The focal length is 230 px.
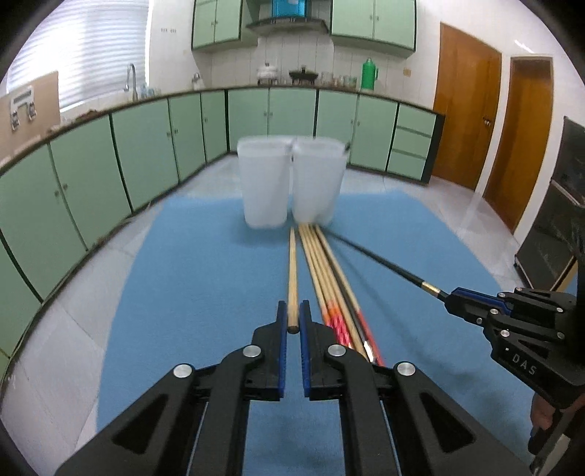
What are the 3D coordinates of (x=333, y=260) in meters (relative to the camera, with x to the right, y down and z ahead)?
(0.052, 0.014, 0.283)

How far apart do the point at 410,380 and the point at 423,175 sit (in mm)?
2249

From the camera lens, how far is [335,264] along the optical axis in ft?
0.91

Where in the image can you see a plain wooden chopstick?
(292, 271)

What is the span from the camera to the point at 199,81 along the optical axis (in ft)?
5.96

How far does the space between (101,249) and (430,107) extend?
3.16m

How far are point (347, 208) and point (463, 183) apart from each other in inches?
109.44

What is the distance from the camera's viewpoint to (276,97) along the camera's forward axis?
68.09 inches

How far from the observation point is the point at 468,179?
205.9cm

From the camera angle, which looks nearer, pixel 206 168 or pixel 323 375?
pixel 323 375

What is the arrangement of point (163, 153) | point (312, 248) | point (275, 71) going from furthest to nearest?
point (275, 71) > point (163, 153) > point (312, 248)

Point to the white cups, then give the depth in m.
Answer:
[265, 183], 0.279 m

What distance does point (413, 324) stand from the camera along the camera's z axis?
213 mm

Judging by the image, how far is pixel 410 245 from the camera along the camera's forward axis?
0.32 m

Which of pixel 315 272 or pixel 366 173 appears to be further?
pixel 366 173

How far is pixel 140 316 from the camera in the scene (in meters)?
0.20

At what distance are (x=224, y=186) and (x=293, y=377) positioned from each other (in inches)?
63.79

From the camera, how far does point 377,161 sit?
187.0 cm

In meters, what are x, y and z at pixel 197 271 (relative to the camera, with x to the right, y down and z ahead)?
(-0.118, 0.028, 0.260)
